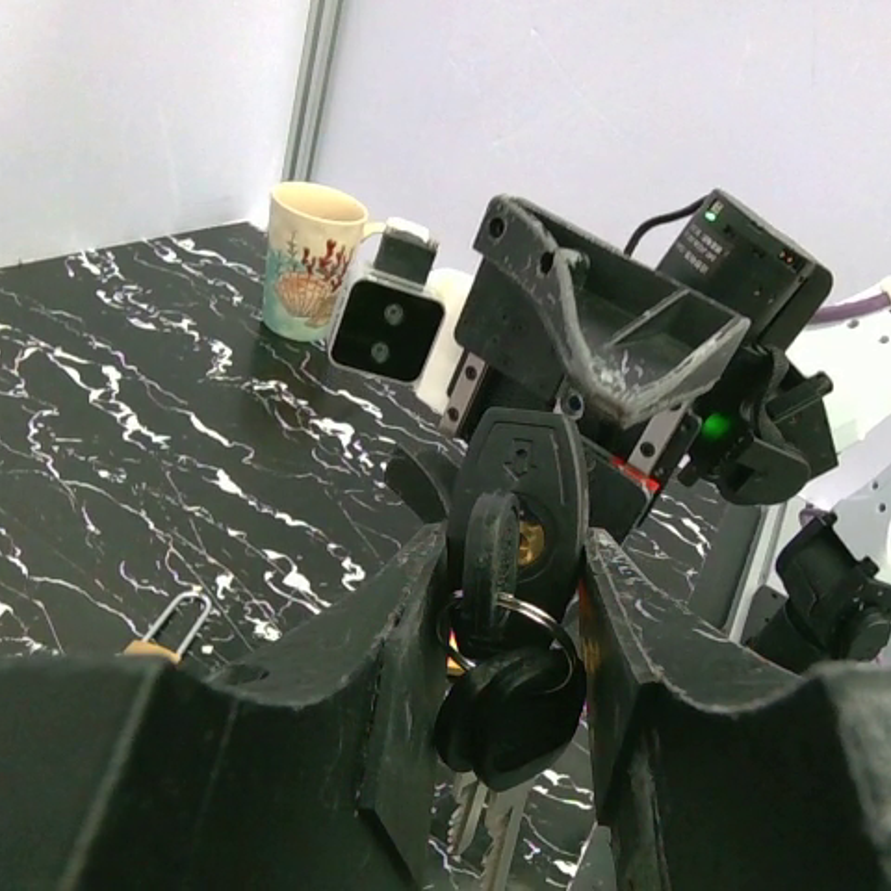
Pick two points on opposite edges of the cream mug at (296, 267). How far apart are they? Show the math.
True size ~ 15.6 cm
Edge pixels: (265, 324), (338, 191)
Size in pixels = sqrt((338 - 265)**2 + (324 - 191)**2) = 152 px
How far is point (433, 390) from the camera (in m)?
0.317
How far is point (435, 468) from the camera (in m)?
0.286
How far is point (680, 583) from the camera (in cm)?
65.3
